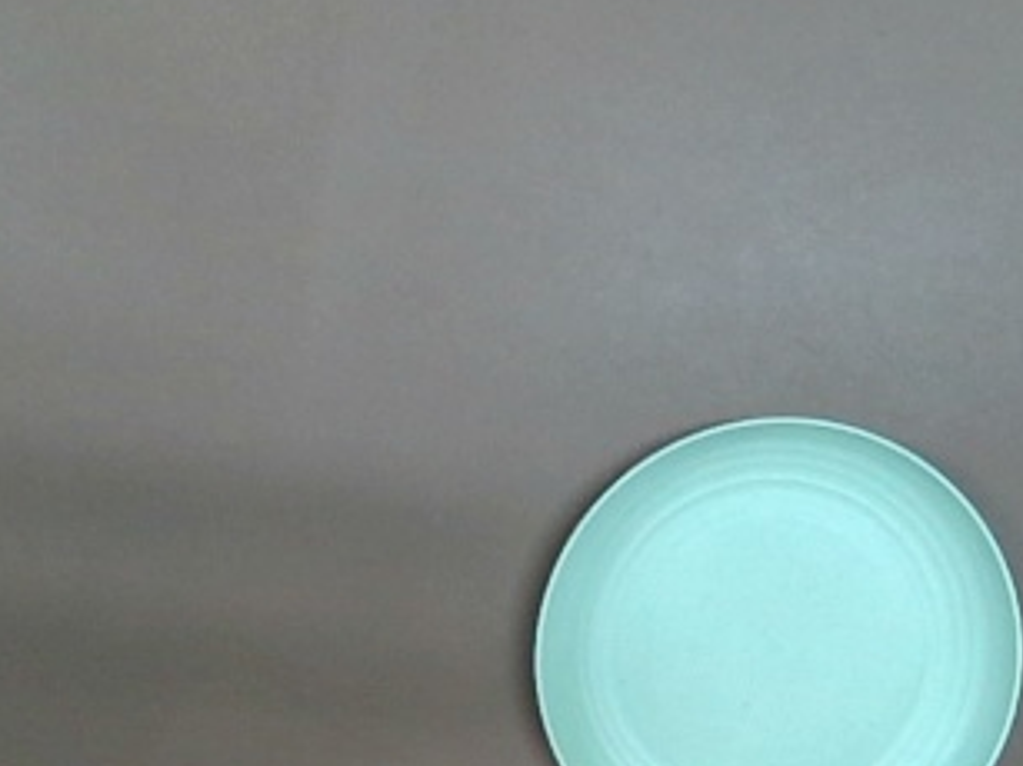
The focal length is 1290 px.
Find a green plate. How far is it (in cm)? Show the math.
Position in the image: (784, 624)
Edges: (538, 656), (1021, 656)
Size in the image = 1021 - 538 = 483 px
Physical size ≈ 22.3 cm
Depth = focal length · physical size / size in the image = 1290 · 22.3 / 483 = 59.6 cm
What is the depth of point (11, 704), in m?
0.625
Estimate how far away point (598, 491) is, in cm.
60.9
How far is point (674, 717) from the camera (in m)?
0.612
